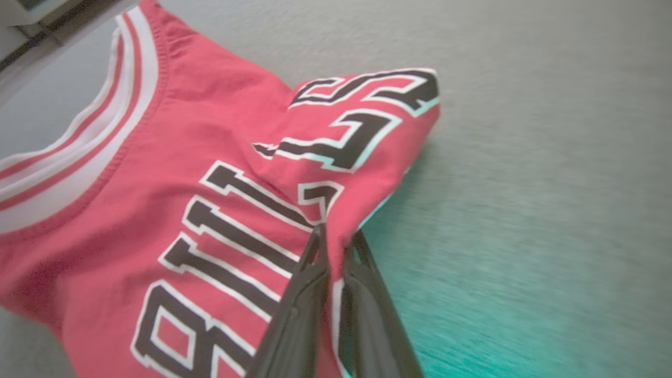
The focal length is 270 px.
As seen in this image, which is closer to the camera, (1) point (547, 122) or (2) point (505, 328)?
(2) point (505, 328)

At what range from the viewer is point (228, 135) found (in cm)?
12.4

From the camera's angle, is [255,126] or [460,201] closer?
[460,201]

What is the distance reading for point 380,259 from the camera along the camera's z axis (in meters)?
0.104

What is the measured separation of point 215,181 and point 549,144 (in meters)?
0.144

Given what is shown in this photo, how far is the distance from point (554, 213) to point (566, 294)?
0.099 ft

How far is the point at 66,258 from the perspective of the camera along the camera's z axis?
10.9cm

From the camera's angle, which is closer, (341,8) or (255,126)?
(255,126)

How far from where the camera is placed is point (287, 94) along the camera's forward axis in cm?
14.4

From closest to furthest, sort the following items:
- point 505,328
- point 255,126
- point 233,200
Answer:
point 505,328 < point 233,200 < point 255,126

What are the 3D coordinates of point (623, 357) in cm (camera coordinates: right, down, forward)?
(8.9, 5.2, 7.3)

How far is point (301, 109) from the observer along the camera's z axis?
112 millimetres

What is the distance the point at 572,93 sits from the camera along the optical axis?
12.8cm

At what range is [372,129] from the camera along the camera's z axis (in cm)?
9.1

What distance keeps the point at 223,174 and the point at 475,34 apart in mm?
170

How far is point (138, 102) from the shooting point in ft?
0.482

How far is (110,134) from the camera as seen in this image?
0.140m

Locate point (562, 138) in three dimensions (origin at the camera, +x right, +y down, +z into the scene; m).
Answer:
(0.098, -0.022, 0.115)

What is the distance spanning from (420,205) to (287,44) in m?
0.163

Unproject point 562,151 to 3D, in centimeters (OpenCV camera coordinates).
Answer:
(9.6, -1.6, 11.2)

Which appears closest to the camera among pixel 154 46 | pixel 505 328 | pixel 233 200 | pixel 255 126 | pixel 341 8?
pixel 505 328

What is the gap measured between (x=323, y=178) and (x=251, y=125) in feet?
0.196

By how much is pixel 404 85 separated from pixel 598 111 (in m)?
0.096
